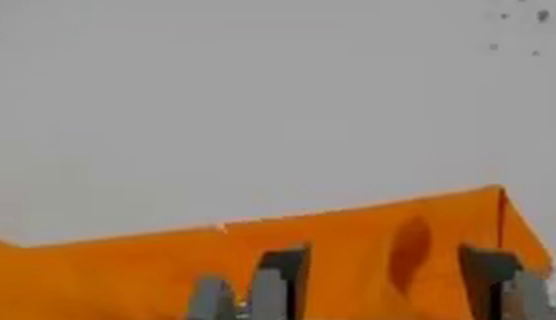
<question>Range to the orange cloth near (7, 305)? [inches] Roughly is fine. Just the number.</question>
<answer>14</answer>
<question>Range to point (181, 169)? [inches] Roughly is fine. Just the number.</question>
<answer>17</answer>
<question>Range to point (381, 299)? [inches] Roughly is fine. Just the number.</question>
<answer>12</answer>
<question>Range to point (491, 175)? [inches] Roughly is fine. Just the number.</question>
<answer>15</answer>
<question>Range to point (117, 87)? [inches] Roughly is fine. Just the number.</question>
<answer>20</answer>
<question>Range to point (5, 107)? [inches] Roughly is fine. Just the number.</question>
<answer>20</answer>
